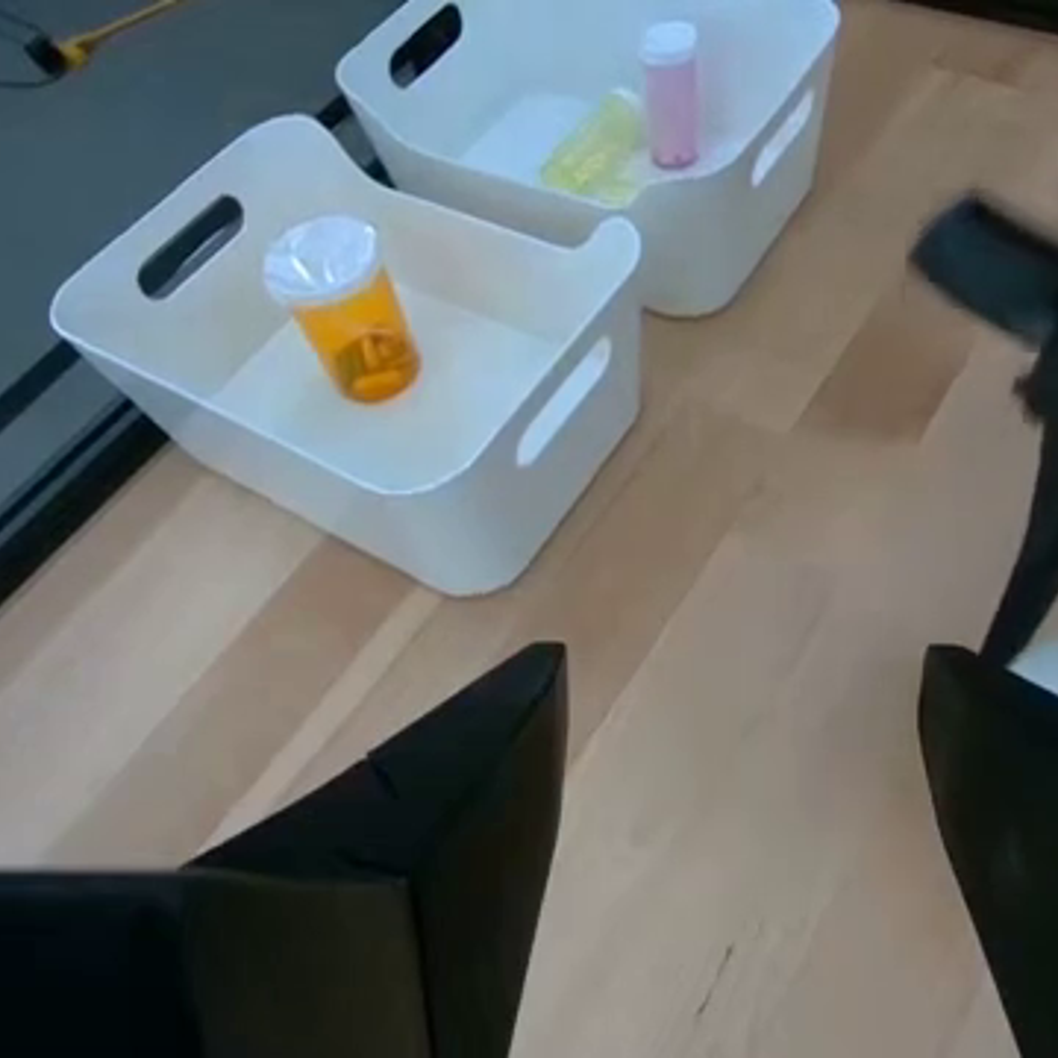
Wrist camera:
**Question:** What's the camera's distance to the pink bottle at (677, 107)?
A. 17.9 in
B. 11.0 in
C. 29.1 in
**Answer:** A. 17.9 in

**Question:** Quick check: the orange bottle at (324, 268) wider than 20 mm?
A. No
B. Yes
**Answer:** B. Yes

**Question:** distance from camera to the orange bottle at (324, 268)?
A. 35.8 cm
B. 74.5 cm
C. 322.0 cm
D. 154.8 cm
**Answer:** A. 35.8 cm

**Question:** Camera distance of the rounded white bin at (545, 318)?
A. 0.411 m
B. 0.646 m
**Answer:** A. 0.411 m

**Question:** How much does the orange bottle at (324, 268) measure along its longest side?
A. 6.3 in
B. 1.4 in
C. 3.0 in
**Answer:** C. 3.0 in

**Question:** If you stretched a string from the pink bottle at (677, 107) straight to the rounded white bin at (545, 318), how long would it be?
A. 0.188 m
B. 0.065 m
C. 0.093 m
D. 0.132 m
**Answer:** D. 0.132 m

